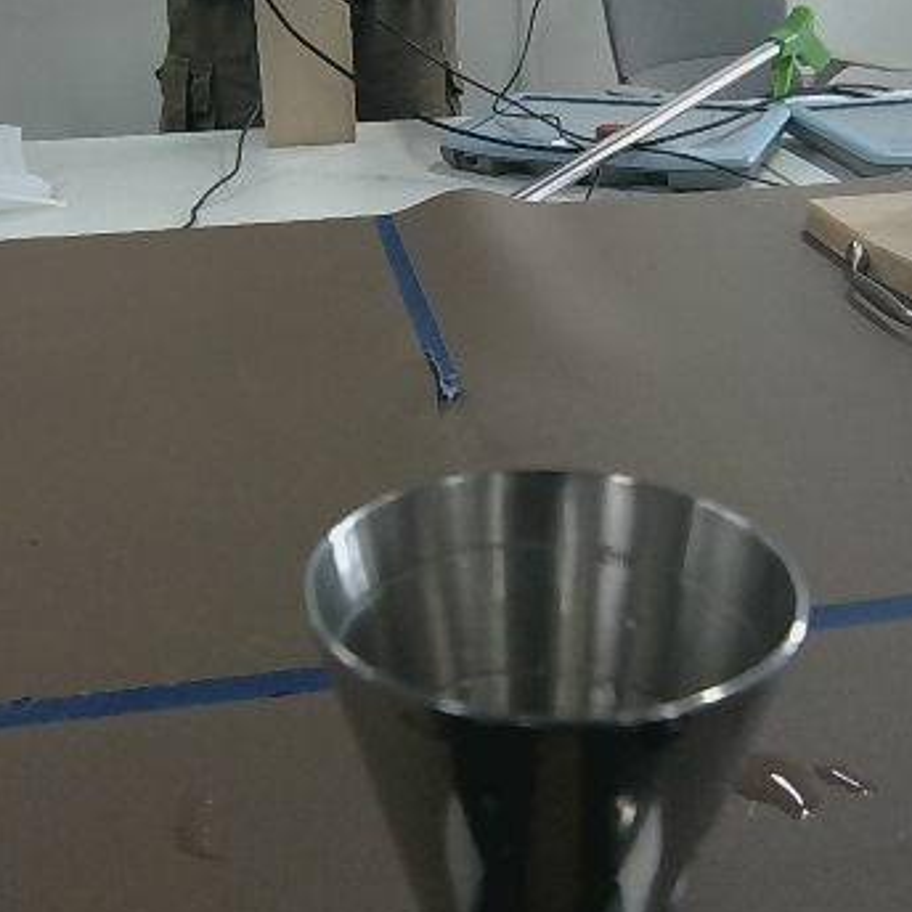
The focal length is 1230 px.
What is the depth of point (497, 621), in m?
0.207
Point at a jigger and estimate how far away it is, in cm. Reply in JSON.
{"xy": [560, 645], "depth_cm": 20.7}
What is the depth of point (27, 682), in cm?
32.1
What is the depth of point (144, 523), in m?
0.391
